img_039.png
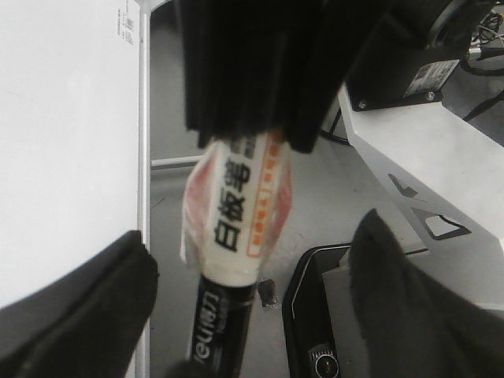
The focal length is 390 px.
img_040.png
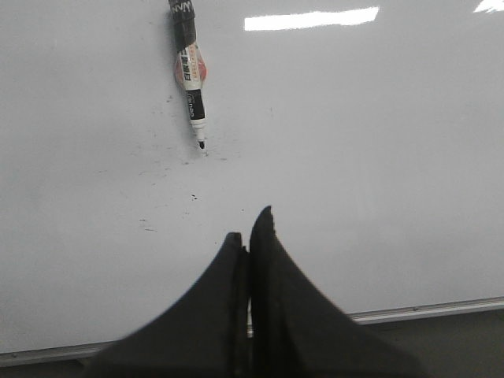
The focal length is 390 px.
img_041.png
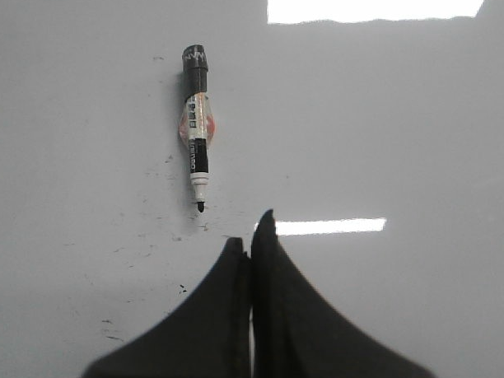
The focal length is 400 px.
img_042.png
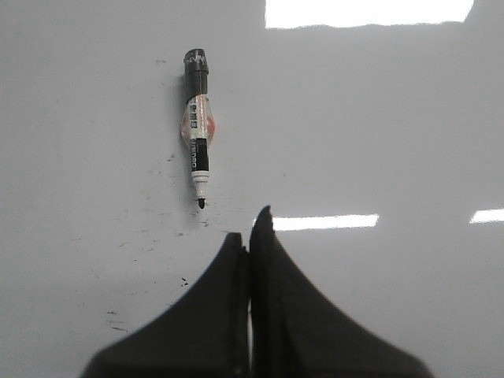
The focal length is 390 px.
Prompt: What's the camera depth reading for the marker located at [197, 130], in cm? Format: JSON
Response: {"result_cm": 32.3}

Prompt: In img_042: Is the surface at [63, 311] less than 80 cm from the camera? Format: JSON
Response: {"result": true}

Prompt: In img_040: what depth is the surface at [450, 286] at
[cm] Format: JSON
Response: {"result_cm": 47.4}

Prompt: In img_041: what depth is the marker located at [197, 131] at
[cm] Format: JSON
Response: {"result_cm": 32.2}

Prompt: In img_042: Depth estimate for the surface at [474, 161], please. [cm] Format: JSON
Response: {"result_cm": 35.9}

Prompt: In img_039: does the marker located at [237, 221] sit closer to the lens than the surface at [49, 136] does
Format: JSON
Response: {"result": true}

